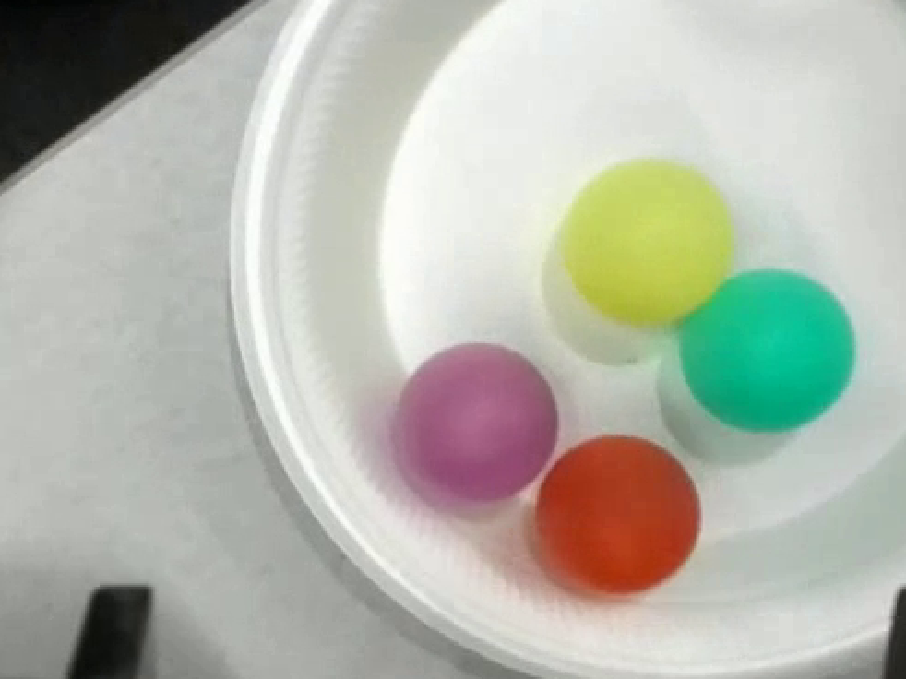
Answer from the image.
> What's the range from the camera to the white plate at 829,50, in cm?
Maybe 33.6 centimeters.
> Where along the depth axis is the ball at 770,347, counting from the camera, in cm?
Looks like 31.6 centimeters.
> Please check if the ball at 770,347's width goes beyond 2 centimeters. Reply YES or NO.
YES
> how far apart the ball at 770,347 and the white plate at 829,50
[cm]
The distance is about 8.1 centimeters.
